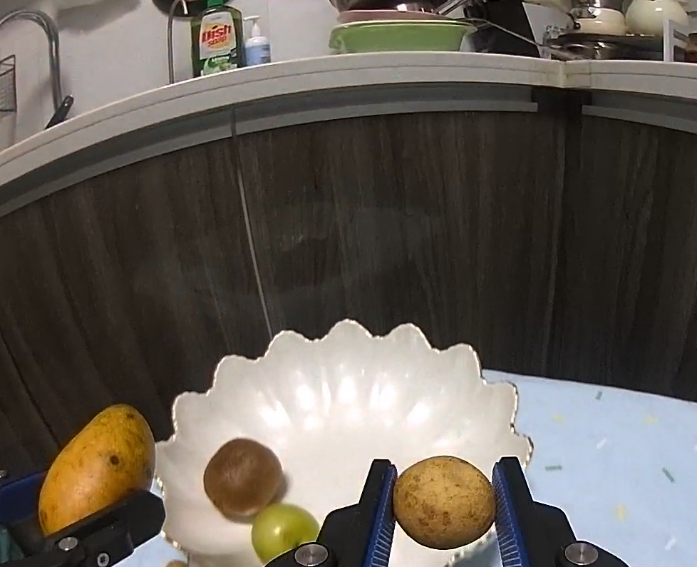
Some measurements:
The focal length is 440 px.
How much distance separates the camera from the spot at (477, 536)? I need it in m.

I'd estimate 0.09 metres.

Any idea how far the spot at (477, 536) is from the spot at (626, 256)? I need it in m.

Just about 0.51 metres.

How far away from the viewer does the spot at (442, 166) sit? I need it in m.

The spot at (442, 166) sits about 0.54 metres away.

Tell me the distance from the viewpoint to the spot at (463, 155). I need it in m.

It's roughly 0.54 metres from the lens.

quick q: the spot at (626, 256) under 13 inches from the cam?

No.

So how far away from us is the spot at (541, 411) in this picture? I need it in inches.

Somewhere near 14 inches.

